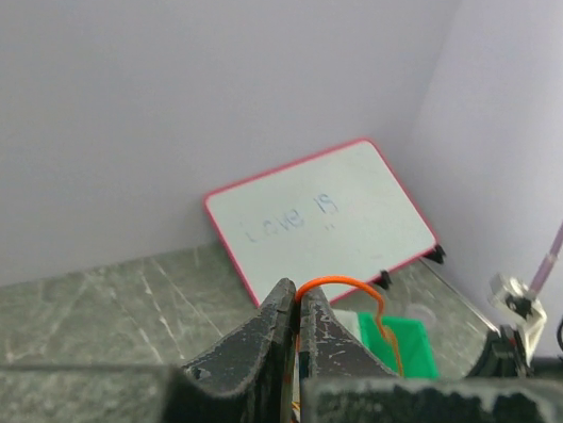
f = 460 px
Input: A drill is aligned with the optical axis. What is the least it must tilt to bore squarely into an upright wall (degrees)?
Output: 34°.
